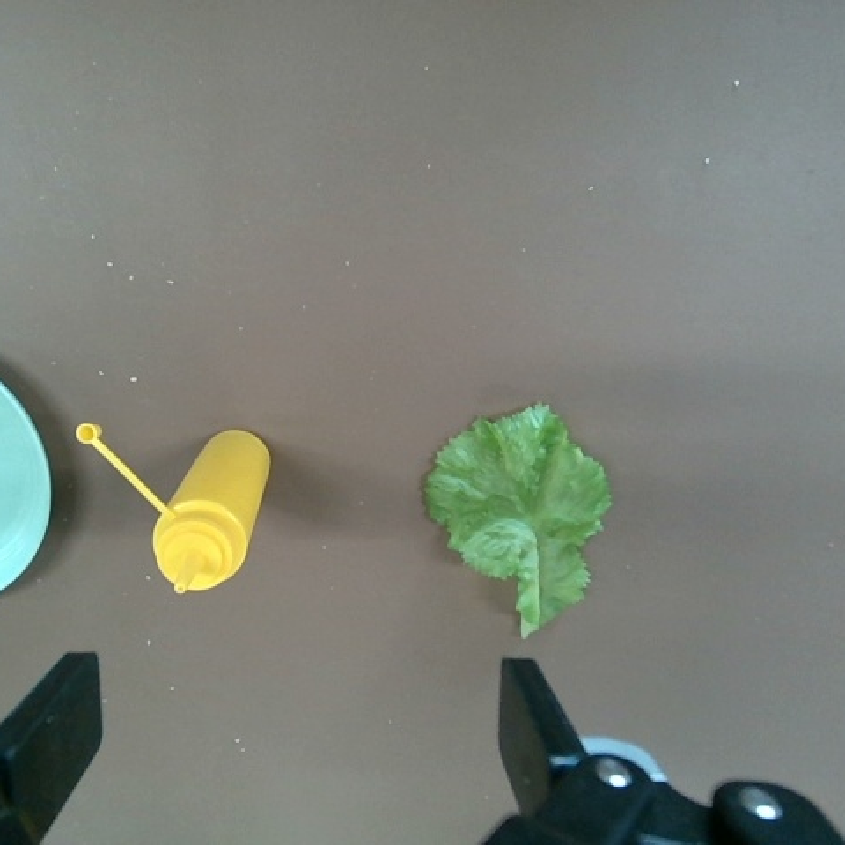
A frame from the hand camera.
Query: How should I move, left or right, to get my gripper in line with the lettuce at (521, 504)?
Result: right
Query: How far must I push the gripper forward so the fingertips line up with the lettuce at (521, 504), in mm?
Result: ~305 millimetres
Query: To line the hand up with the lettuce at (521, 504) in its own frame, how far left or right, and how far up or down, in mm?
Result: right 132 millimetres and down 30 millimetres
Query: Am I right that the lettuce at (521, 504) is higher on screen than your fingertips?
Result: yes
